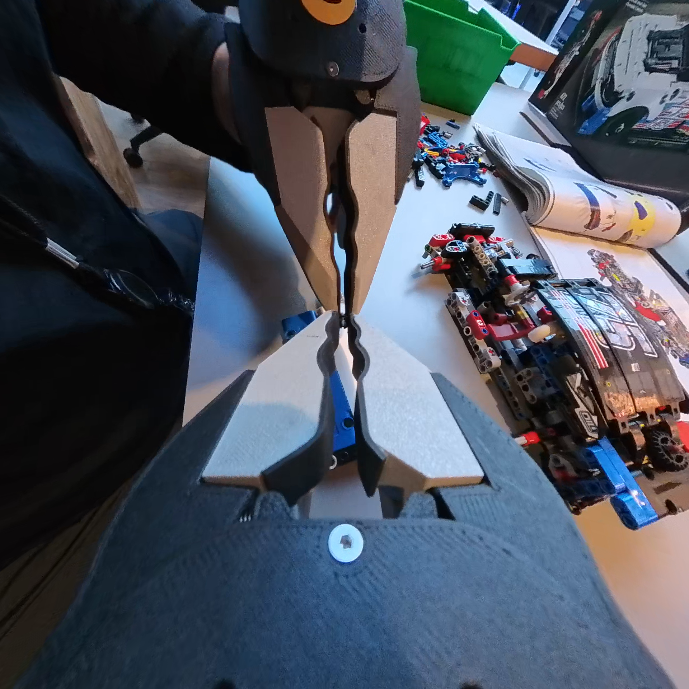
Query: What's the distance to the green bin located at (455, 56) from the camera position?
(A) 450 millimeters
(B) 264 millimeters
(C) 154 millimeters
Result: (A)
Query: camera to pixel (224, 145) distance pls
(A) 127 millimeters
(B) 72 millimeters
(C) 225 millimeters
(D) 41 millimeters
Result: (C)
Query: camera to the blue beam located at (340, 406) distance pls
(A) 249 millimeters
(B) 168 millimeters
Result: (B)
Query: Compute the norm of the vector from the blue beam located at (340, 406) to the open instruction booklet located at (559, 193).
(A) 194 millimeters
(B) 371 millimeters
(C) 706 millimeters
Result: (B)
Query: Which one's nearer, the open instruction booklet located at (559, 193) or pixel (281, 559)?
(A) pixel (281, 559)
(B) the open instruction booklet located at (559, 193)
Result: (A)
